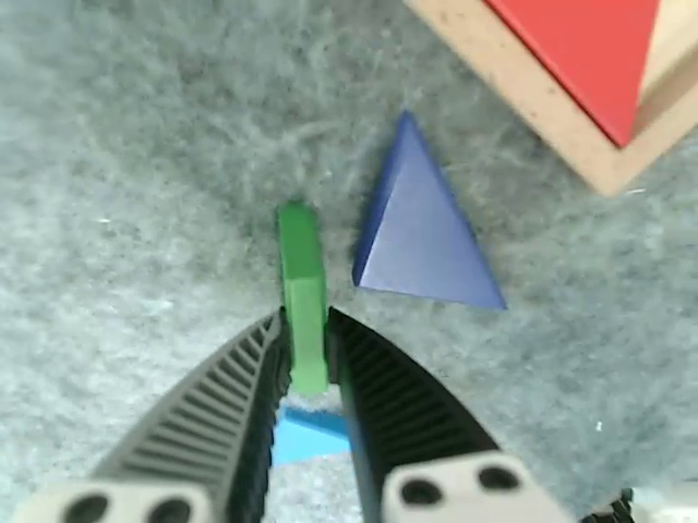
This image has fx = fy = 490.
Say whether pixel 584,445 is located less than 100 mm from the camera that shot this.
No
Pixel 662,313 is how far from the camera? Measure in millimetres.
About 167 mm
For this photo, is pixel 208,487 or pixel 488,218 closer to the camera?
Pixel 208,487
